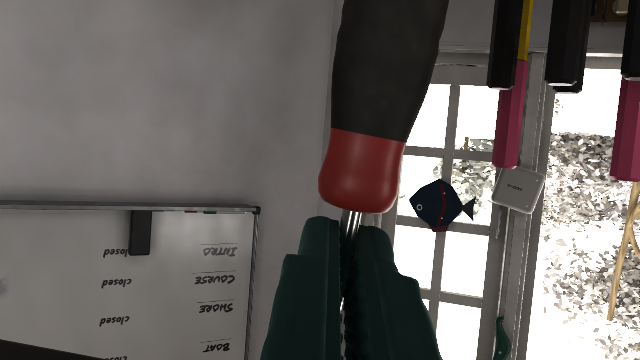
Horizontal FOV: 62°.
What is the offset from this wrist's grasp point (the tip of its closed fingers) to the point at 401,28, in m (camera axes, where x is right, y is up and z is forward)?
(0.016, 0.069, -0.029)

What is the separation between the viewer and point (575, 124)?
49.083ft

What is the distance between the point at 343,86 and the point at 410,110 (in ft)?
0.070

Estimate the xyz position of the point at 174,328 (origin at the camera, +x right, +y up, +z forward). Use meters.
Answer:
(-0.431, -0.440, 1.583)

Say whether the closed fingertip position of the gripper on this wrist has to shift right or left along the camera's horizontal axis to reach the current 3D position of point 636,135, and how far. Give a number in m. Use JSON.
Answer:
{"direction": "right", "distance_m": 0.094}

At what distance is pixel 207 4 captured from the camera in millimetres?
1545

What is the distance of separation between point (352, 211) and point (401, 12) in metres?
0.062

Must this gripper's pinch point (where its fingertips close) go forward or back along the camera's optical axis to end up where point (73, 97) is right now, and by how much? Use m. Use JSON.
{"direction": "forward", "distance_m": 1.221}

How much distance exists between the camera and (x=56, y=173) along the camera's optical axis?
1404mm

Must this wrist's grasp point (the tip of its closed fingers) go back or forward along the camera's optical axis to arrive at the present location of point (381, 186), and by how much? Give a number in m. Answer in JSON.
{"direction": "back", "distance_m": 0.021}

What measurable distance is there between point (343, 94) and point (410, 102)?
0.020m

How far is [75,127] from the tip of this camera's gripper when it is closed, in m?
1.403

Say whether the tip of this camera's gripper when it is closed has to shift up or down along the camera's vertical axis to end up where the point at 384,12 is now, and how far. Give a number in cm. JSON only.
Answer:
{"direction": "up", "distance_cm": 7.4}

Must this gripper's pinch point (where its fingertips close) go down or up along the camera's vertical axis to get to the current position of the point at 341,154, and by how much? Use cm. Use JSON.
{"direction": "up", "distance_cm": 3.3}

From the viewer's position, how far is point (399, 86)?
0.516ft

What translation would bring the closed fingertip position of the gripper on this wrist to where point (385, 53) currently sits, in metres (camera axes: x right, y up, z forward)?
(0.012, 0.062, -0.028)

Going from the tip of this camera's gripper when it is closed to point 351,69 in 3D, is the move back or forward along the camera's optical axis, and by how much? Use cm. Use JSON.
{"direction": "back", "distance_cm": 2.6}

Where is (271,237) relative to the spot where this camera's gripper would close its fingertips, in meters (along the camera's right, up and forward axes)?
(-0.163, -0.159, 1.533)

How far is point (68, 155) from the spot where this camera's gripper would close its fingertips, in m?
1.403

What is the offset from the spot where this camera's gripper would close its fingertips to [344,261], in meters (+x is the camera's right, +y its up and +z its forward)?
(0.001, -0.001, -0.010)
